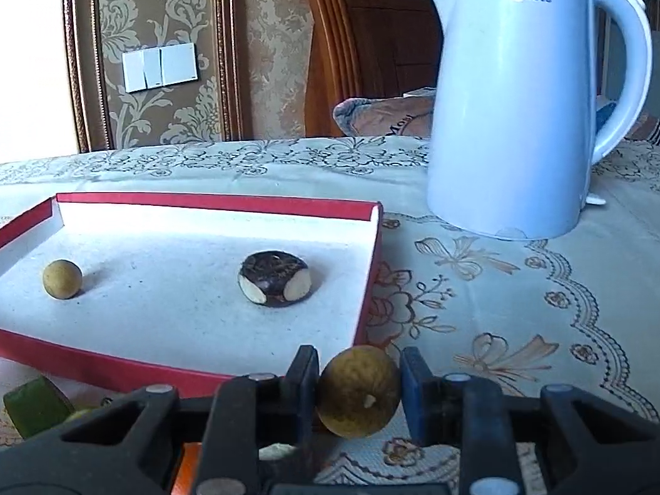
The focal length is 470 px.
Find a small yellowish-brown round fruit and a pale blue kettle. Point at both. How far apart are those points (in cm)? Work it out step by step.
Small yellowish-brown round fruit: at (359, 382), depth ≈ 12.1 cm
Pale blue kettle: at (515, 141), depth ≈ 35.0 cm
Difference across the image ≈ 17.2 cm
Depth difference = 35.0 − 12.1 = 22.9 cm
Distance = √(difference across the image² + depth difference²) = √(17.2² + 22.9²) = 28.6 cm
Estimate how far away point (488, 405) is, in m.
0.08
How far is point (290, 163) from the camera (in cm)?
53.9
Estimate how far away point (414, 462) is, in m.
0.19
